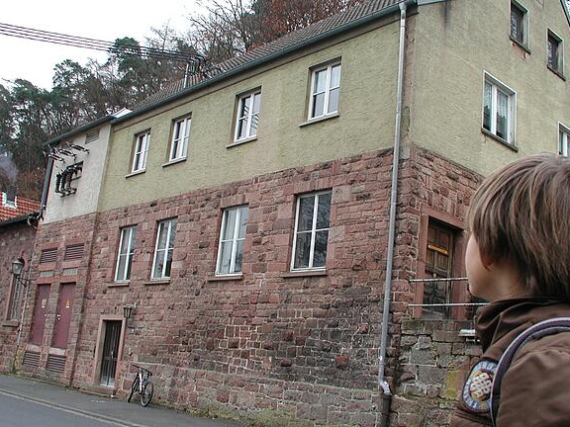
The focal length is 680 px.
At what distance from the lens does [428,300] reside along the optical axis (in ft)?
40.9

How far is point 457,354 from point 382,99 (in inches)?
195

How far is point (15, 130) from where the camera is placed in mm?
46612

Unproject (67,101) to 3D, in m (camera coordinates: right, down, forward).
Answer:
(-14.15, -7.32, 44.50)

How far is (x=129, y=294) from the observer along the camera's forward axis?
18.1m

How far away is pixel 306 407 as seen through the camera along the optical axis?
483 inches

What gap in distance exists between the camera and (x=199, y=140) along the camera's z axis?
1735cm

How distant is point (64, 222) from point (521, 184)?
22133 millimetres

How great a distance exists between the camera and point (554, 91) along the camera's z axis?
16768 millimetres

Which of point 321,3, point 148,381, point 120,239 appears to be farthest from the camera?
point 321,3

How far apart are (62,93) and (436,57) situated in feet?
123

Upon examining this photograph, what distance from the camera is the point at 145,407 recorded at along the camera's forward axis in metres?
15.4

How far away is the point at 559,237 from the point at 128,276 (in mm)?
17986

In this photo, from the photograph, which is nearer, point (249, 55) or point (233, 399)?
point (233, 399)

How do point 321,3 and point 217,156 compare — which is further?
point 321,3

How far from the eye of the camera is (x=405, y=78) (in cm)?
1255

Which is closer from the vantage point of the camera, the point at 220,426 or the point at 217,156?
the point at 220,426

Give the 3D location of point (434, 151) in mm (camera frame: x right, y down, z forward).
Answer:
(2816, -1161, 12792)

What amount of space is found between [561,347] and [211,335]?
1419cm

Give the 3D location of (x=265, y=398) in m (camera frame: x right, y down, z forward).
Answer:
(-0.37, 3.58, 13.17)

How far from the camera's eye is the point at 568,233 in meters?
1.45

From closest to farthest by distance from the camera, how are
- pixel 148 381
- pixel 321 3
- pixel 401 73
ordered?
1. pixel 401 73
2. pixel 148 381
3. pixel 321 3

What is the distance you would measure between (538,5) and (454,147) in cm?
600
